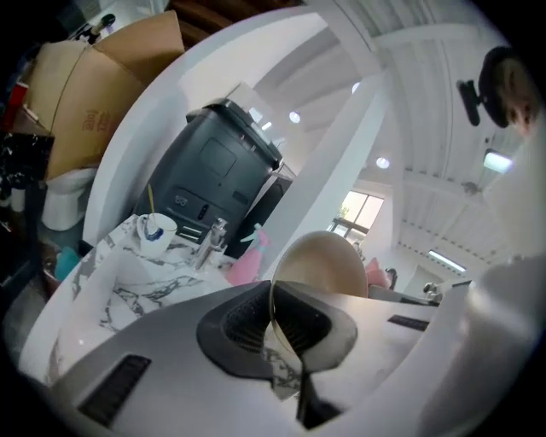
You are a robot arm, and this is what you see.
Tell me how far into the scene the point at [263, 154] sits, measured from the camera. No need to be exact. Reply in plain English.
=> The depth is 65cm.
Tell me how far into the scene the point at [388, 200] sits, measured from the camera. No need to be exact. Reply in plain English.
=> The depth is 384cm.
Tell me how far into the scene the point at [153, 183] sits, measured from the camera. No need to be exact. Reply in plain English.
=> The depth is 44cm.
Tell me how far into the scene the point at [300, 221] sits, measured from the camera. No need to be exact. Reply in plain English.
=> The depth is 56cm.
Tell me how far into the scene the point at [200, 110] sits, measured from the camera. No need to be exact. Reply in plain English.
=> The depth is 45cm.
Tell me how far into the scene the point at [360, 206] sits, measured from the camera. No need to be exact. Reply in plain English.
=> The depth is 456cm.
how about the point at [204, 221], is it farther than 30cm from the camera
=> yes
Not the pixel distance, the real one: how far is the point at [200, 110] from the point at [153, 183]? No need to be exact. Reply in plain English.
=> About 40cm apart.
